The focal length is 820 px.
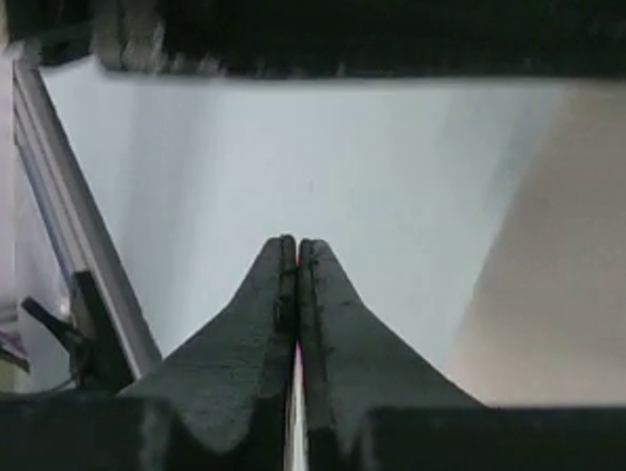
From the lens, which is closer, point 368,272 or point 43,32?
point 43,32

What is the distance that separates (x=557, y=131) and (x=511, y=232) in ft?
0.08

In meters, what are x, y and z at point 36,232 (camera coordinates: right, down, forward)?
(-0.213, -0.003, 0.634)

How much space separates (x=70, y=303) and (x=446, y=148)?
387 mm

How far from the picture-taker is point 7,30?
96 mm

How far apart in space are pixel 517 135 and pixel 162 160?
21.8 centimetres

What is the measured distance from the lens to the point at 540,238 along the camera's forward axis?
0.15m

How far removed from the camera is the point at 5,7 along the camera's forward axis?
96mm

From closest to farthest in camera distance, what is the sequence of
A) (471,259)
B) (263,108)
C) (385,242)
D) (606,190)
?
(606,190), (471,259), (385,242), (263,108)

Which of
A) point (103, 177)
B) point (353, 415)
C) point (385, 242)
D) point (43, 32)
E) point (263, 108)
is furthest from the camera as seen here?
point (103, 177)

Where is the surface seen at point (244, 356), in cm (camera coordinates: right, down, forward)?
(-0.8, 1.3, 9.2)

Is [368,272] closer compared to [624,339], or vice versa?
[624,339]

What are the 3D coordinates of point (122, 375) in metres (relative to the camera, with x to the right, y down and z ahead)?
(-0.104, 0.076, 0.457)

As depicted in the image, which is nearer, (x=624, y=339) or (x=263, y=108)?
(x=624, y=339)

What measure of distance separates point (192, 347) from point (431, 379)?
28 millimetres

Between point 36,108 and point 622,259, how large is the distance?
511mm

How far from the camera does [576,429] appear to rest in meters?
0.04

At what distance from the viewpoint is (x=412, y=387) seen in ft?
0.27

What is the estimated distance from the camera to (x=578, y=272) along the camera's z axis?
0.15 meters

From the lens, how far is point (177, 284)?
0.36 m

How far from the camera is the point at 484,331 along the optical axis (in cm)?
17.3

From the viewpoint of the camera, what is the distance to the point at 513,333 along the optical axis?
0.17 metres
